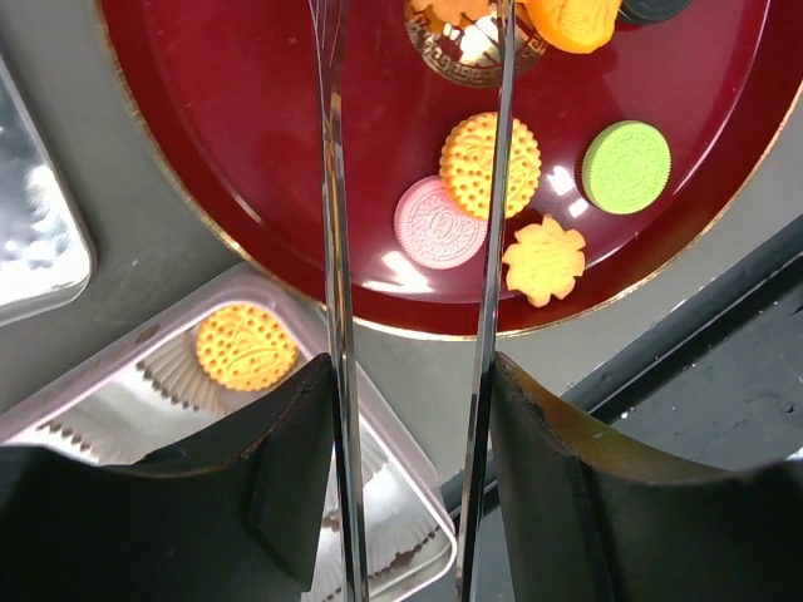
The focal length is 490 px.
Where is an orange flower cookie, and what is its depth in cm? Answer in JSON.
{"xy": [545, 260], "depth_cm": 24.2}
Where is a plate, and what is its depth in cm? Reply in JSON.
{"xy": [218, 74], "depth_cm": 20.5}
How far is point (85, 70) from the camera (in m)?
0.20
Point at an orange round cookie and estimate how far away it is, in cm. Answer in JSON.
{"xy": [246, 350], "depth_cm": 23.4}
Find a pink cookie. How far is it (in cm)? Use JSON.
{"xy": [439, 237], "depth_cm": 23.7}
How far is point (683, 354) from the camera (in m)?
0.31
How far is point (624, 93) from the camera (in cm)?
23.3
